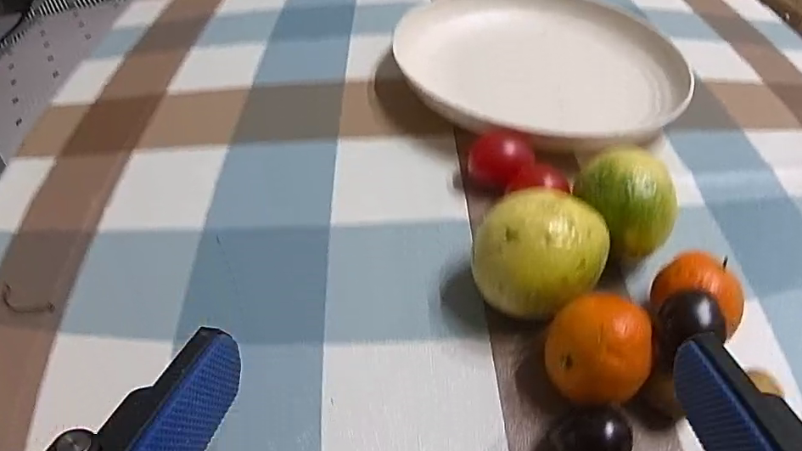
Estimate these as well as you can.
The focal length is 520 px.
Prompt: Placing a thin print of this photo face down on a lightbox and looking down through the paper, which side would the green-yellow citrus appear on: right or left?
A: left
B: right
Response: A

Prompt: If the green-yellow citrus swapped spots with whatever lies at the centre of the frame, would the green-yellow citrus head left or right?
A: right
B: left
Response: B

